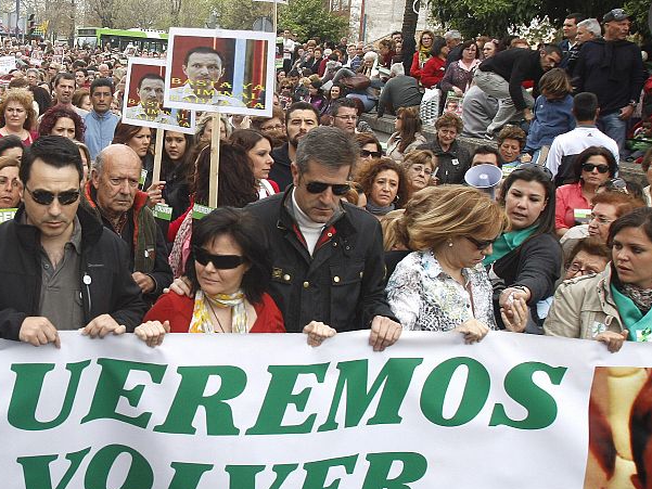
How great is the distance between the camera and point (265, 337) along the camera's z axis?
3.24 metres

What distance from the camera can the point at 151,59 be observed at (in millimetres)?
7064

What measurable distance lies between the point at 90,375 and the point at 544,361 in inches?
63.6

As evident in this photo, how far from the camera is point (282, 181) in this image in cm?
723

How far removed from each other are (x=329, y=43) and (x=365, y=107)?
18.2 meters

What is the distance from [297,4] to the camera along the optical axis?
109ft

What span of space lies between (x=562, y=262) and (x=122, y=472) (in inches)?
115

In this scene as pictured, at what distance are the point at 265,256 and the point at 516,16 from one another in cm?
1120

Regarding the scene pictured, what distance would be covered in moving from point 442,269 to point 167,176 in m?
3.83

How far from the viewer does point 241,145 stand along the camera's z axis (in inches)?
233

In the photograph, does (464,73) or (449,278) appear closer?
(449,278)

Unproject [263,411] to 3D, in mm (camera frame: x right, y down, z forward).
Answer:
(-226, 588, 3232)

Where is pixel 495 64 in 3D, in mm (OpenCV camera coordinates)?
(1953, -2168, 11939)

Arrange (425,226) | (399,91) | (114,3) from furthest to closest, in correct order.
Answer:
(114,3) → (399,91) → (425,226)

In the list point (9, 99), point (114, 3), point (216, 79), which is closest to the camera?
point (216, 79)

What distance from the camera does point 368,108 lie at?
16.3 meters

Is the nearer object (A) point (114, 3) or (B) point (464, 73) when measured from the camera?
(B) point (464, 73)

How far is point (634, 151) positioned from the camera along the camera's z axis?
11.4 meters

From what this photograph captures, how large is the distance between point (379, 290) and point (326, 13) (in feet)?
104

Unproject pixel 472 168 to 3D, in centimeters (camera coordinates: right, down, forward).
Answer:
(118, -64, 829)

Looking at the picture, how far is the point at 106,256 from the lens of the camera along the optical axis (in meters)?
3.40

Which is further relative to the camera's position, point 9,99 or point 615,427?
point 9,99

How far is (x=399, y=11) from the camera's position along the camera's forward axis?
73.3m
